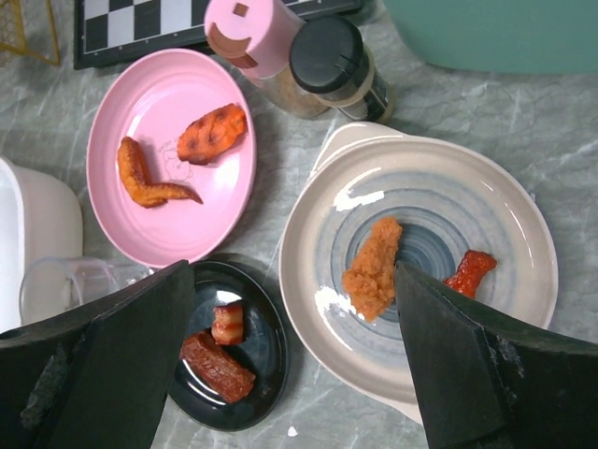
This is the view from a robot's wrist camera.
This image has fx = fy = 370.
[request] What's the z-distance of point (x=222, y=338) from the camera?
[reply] 313 mm
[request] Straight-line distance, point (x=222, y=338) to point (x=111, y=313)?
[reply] 238 mm
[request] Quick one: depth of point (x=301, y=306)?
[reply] 291 mm
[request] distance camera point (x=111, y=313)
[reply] 89 mm
